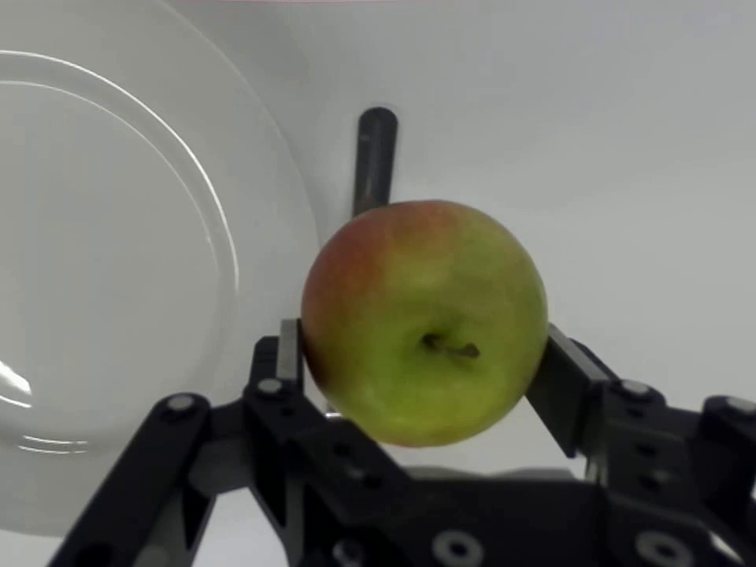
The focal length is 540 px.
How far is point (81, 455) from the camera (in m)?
0.270
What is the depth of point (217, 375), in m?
0.252
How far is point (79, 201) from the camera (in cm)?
23.5
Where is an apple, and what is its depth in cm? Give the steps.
Location: (425, 315)
Edges: (302, 328), (546, 318)
Size in pixels = √((546 − 302)² + (328 − 318)²) = 244 px
Real size ≈ 6.5 cm
Distance from the camera = focal length × real size ÷ size in pixels = 540 × 6.5 ÷ 244 = 14.4 cm
